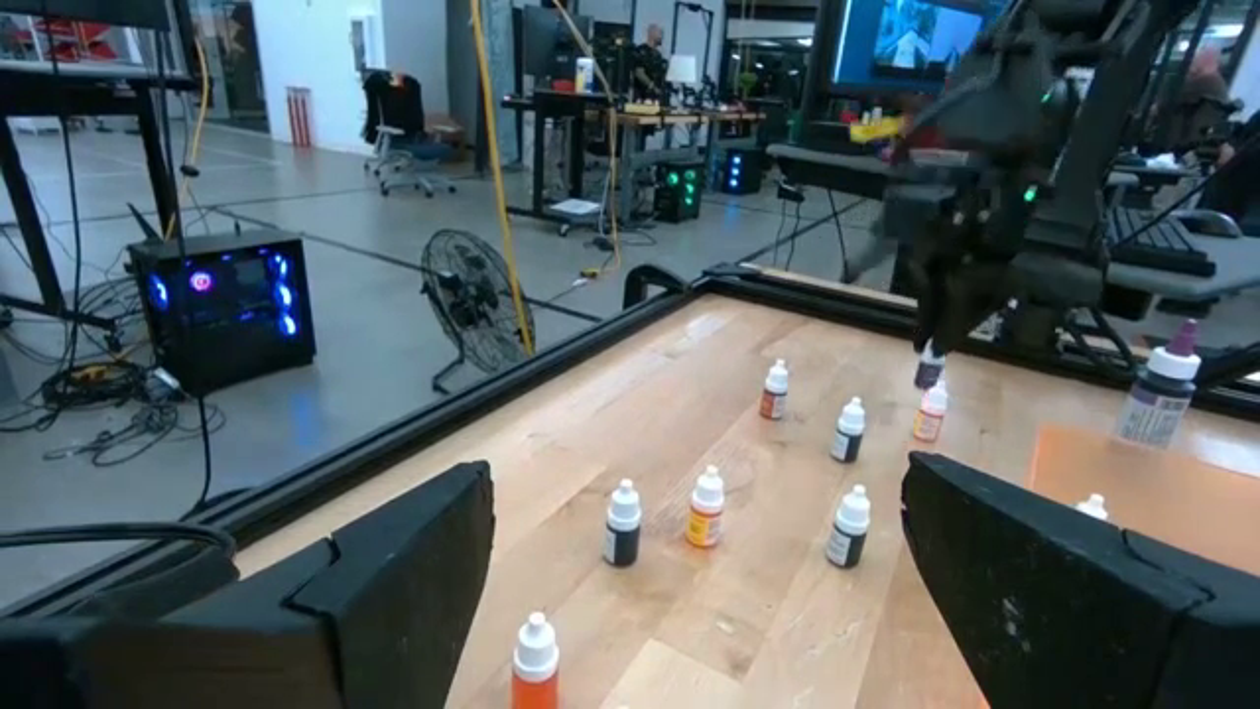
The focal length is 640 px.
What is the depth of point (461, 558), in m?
0.089
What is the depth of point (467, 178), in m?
4.967
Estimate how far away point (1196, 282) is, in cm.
78.9
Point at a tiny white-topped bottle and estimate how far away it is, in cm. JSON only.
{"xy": [851, 424], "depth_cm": 45.8}
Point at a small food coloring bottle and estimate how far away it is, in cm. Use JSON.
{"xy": [711, 489], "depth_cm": 36.1}
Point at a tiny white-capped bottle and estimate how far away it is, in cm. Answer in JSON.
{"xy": [847, 542], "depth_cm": 35.8}
